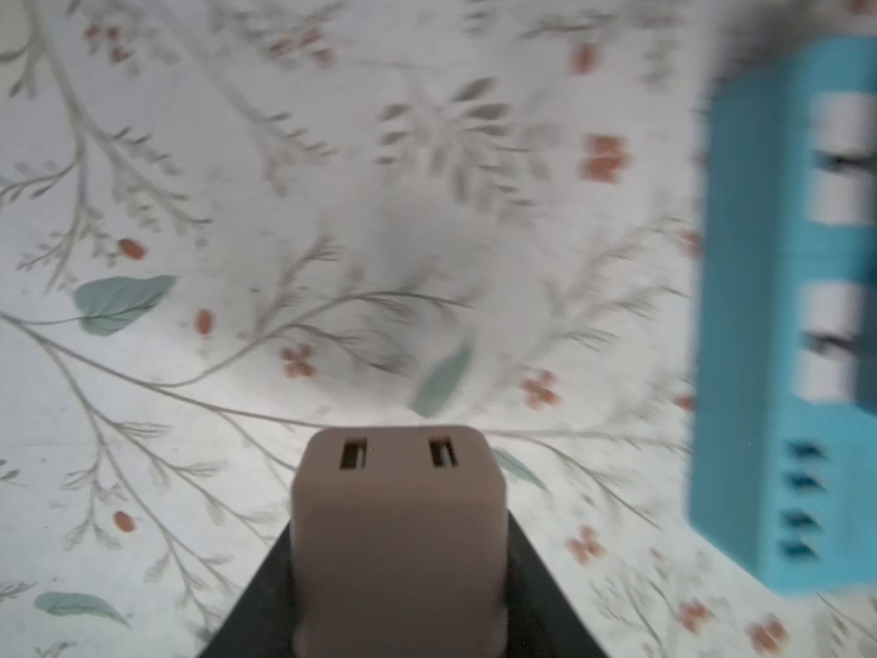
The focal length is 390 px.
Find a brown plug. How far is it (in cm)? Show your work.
Position in the image: (400, 493)
Endpoints: (291, 542), (507, 542)
Size in pixels = 507 - 291 = 216 px
True size ≈ 3.9 cm
Depth = focal length · true size / size in pixels = 390 · 3.9 / 216 = 7.0 cm
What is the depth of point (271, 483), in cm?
14.0
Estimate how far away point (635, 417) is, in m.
0.15
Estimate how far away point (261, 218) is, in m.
0.13
